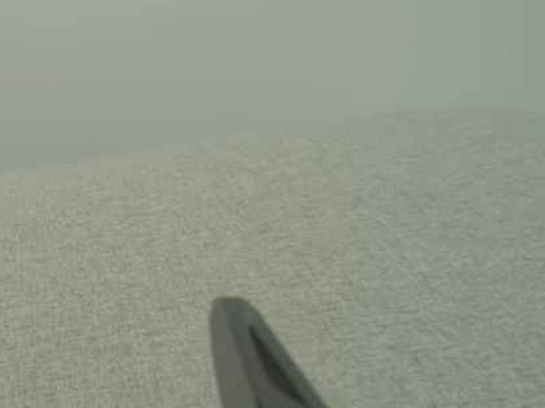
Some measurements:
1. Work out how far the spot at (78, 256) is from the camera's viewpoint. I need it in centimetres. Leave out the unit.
27.9
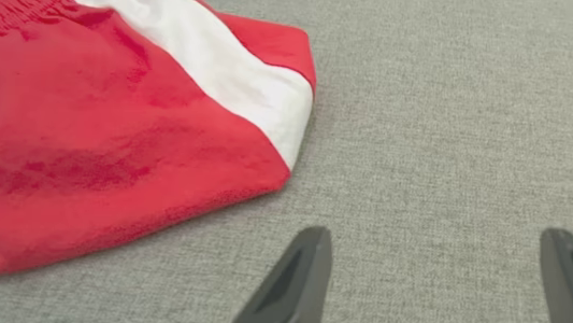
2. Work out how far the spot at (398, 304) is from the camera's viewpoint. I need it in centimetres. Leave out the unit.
16.3
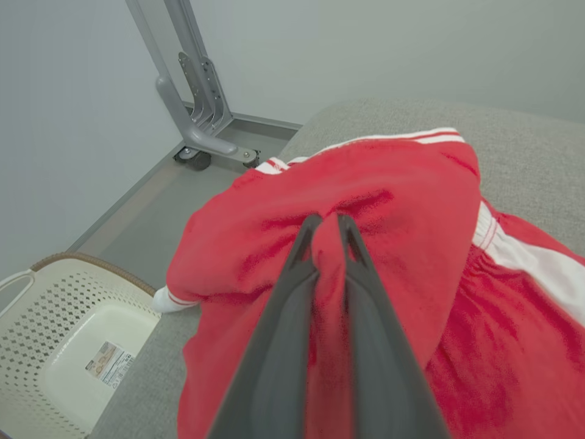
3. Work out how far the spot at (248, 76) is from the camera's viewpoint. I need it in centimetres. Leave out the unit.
78.4
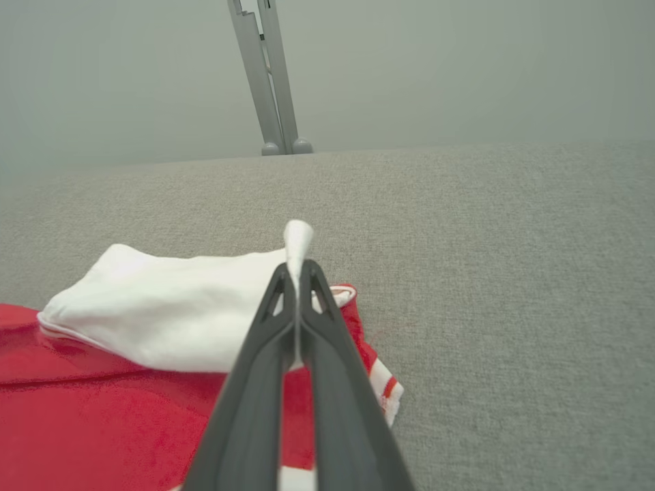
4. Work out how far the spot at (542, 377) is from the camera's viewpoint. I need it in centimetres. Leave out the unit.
17.4
